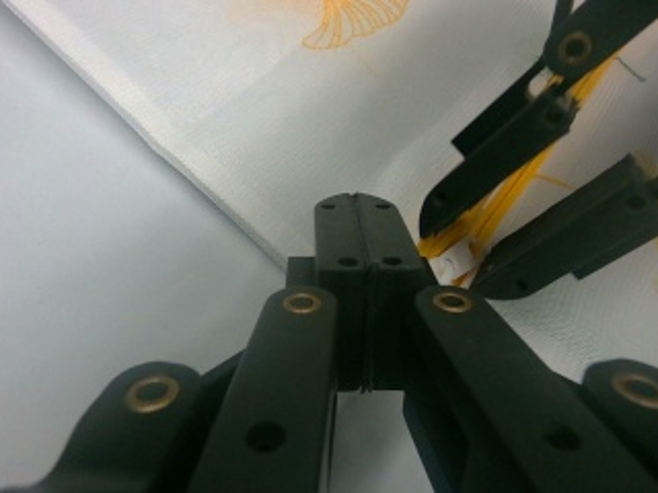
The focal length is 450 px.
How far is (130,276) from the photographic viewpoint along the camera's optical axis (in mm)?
102

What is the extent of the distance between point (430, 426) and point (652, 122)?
0.537 feet

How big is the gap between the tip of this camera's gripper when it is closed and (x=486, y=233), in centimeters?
3.9

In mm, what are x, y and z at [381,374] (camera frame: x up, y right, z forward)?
(-21, 9, 75)

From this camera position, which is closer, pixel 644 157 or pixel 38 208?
pixel 38 208

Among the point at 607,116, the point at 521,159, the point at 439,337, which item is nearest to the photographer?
the point at 439,337

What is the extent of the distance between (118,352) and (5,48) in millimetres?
96

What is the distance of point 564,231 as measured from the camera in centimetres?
9.2

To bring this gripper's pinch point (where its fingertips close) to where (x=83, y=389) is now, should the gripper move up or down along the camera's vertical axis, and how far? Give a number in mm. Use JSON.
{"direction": "down", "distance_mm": 27}

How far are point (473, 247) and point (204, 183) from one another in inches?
2.91

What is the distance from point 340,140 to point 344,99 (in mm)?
16

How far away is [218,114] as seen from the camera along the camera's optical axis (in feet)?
0.415

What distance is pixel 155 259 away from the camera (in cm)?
10.5

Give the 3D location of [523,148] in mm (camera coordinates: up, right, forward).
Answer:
(20, 40, 92)

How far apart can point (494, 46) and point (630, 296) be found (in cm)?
9.9

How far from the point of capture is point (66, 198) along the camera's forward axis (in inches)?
4.23

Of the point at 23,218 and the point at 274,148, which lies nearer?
the point at 23,218

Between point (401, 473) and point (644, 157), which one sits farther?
point (644, 157)

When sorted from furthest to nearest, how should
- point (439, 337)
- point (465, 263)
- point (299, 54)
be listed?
point (299, 54) → point (465, 263) → point (439, 337)

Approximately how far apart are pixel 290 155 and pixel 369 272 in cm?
6.6

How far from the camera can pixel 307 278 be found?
0.078 meters

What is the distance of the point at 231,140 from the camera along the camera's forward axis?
12.3 cm

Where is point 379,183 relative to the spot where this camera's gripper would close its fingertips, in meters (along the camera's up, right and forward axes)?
(0.020, 0.006, 0.016)

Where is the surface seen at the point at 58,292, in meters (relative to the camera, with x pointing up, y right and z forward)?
(-0.010, -0.060, 0.097)

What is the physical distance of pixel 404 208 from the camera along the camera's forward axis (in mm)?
126

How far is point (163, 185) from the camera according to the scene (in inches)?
4.52

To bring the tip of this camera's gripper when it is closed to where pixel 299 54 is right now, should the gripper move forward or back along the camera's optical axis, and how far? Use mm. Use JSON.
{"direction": "forward", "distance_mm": 31}
